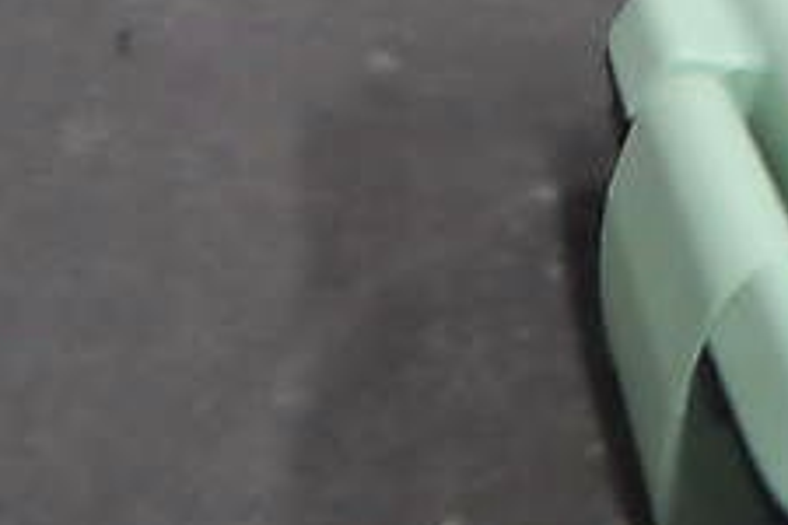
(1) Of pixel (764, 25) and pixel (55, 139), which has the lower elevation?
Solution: pixel (55, 139)
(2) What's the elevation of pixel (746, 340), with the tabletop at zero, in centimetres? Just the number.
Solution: 6.7
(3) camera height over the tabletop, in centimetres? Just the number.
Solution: 21.4
